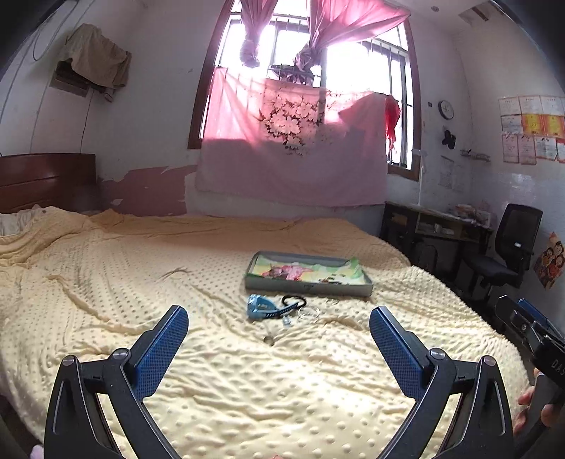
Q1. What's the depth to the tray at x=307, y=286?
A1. 542mm.

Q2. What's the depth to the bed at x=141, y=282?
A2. 495mm.

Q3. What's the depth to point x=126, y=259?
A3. 599mm.

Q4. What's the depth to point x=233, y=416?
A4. 196mm.

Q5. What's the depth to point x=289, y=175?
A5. 1396mm.

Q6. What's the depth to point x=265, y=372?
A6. 271mm.

